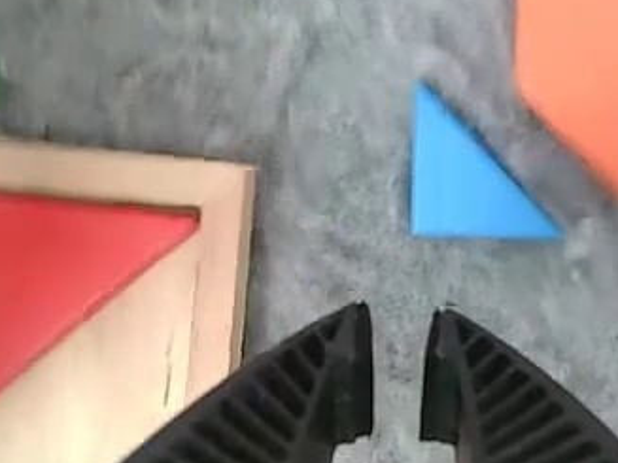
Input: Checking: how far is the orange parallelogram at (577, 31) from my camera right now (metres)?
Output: 0.178 m
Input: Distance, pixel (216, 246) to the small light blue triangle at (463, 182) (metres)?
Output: 0.058 m
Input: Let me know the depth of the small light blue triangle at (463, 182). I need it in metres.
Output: 0.185 m
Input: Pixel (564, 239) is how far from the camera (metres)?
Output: 0.189 m
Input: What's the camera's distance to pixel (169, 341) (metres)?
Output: 0.206 m
